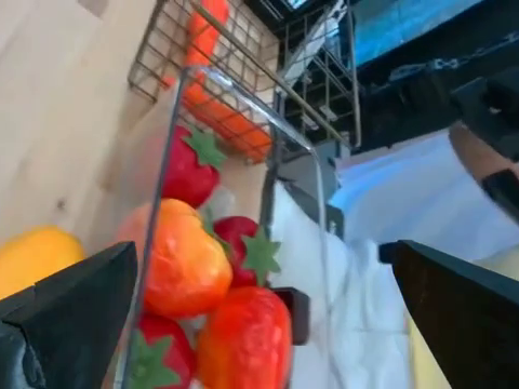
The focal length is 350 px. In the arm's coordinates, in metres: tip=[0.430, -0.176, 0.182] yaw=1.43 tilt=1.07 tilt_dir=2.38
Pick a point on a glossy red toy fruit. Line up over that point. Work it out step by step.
Glossy red toy fruit: at (163, 362)
Spot straight below the gripper: (46, 312)
Offset right in the image ≈ 0.042 m
Offset up in the image ≈ -0.028 m
Image right, in the arm's axes = (cos(yaw), sin(yaw)) = (cos(1.43), sin(1.43)) = (0.140, 0.990)
Image up, in the arm's axes = (-sin(yaw), cos(yaw)) = (-0.990, 0.140)
Move = offset right × image right + offset up × image up = 0.042 × (0.140, 0.990) + (-0.028) × (-0.990, 0.140) = (0.034, 0.038) m
Goal = tip + move = (0.430, -0.176) + (0.034, 0.038) = (0.464, -0.138) m
Distance to move = √(0.034² + 0.038²) = 0.051 m
Already lined up (within 0.02 m)? 0.051 ≥ 0.02, so no
